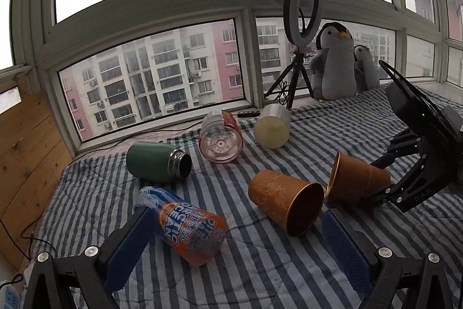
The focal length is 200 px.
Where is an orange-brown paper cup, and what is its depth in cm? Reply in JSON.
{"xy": [291, 202], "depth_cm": 20.7}
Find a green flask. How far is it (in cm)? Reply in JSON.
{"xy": [154, 162], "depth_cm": 34.0}
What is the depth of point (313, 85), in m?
0.675
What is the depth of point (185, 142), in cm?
49.6
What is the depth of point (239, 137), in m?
0.378
